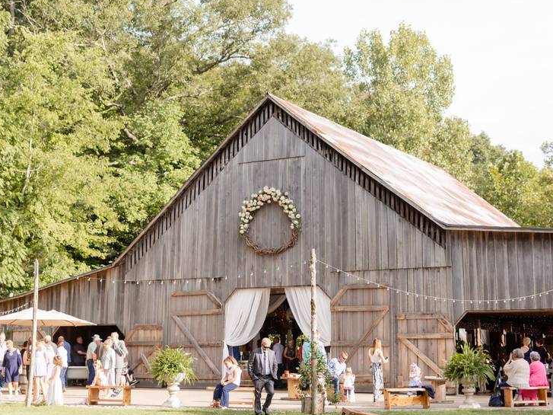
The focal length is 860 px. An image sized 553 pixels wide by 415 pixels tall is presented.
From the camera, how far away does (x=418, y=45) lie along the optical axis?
4918 cm

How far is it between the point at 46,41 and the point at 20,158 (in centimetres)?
503

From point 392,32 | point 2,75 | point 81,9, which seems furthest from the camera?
point 392,32

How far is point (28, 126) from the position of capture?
31831 mm

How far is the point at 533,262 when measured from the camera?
2071 cm

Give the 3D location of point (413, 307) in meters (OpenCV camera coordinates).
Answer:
(3.51, 2.55, 22.12)

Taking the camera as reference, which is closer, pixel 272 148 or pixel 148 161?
pixel 272 148

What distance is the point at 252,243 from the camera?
24667 mm

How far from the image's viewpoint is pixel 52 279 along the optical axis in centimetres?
3154

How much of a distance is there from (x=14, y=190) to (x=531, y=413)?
21.6m

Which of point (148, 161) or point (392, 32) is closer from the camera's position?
point (148, 161)

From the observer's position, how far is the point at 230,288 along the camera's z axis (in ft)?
81.9

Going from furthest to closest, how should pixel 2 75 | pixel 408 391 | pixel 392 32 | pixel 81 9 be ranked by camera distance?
1. pixel 392 32
2. pixel 81 9
3. pixel 2 75
4. pixel 408 391

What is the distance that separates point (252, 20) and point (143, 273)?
20530 millimetres

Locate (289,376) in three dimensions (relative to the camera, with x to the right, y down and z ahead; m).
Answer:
(0.30, 3.92, 20.05)

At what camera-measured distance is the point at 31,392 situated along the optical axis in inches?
692

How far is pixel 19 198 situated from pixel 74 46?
28.6ft

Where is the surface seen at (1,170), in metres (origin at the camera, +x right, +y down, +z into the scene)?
(-9.81, -1.30, 30.63)

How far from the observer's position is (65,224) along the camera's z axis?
104 feet

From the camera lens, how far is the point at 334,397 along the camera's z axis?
16.9 m

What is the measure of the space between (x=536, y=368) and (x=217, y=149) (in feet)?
39.1

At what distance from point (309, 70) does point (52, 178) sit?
15.9m
